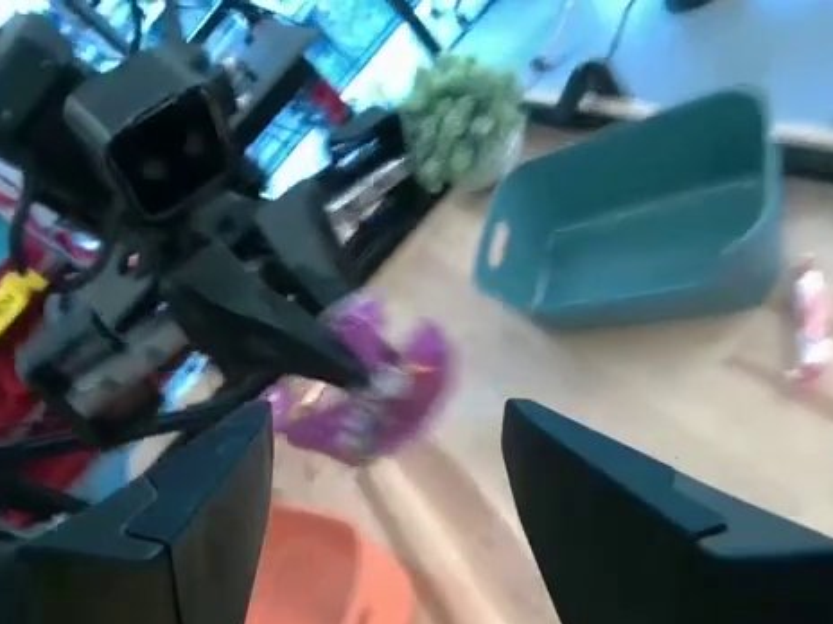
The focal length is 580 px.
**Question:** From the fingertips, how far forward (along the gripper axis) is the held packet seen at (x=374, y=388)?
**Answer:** about 74 mm

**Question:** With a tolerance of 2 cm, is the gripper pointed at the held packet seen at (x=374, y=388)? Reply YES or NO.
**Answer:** NO

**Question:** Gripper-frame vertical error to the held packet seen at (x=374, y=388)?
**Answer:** 30 mm down

